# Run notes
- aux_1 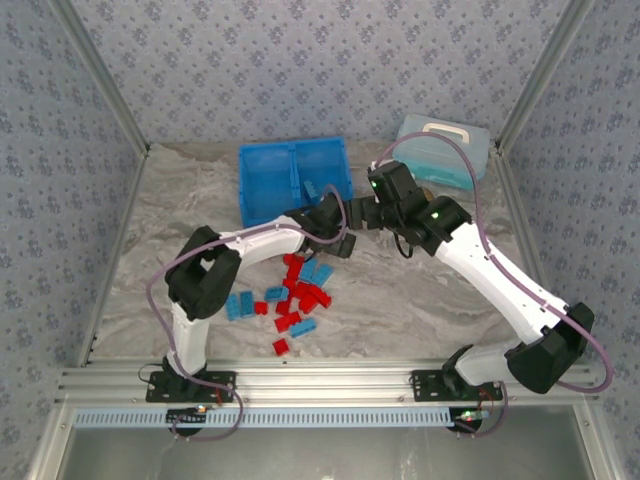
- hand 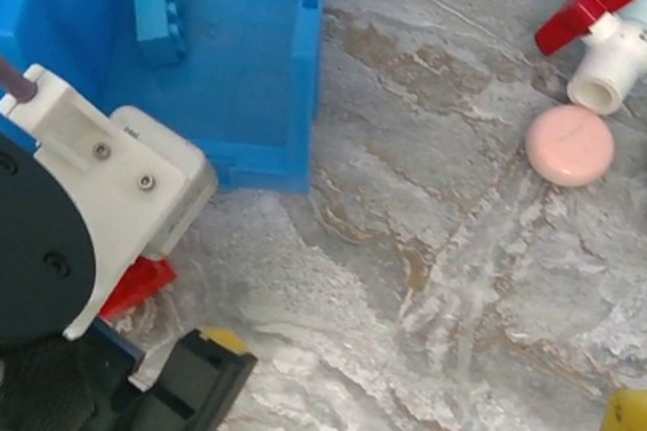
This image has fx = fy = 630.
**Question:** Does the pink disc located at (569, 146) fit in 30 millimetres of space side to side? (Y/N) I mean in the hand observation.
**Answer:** N

